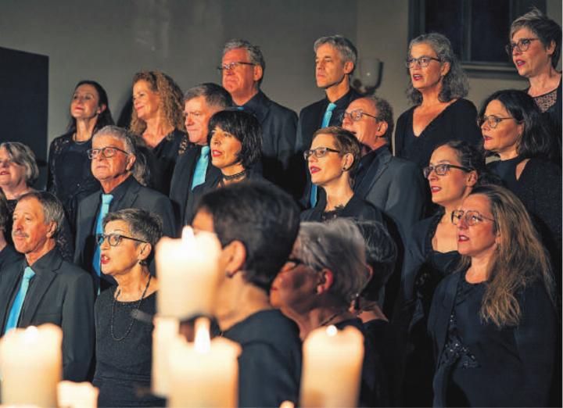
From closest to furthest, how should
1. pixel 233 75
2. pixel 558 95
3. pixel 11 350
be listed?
1. pixel 11 350
2. pixel 558 95
3. pixel 233 75

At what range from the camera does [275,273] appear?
367 centimetres

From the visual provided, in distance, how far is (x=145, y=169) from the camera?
1072 centimetres

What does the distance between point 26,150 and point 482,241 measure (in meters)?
5.25

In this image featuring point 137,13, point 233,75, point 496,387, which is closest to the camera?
point 496,387

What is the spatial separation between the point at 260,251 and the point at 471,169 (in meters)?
5.21

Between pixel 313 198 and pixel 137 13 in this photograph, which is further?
pixel 137 13

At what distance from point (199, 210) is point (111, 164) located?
6.81 meters

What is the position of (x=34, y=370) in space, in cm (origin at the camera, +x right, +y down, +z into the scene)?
(-36, 24, 290)

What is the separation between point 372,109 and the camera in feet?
32.2

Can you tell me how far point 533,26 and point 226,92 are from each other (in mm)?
1917

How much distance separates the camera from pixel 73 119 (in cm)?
1307

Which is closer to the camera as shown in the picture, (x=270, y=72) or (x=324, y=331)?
(x=324, y=331)

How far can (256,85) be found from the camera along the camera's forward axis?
11.4 metres

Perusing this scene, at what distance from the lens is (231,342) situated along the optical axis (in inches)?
142

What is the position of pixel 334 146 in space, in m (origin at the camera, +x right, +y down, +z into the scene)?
(0.23, -0.26, 8.90)

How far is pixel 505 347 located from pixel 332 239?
188cm

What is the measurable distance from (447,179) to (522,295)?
201 centimetres

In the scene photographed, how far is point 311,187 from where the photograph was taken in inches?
404

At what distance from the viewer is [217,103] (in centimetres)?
1056

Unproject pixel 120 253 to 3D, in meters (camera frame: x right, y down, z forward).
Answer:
(-0.70, 0.22, 8.74)

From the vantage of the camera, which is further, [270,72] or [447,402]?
[270,72]

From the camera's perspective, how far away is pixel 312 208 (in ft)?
30.3
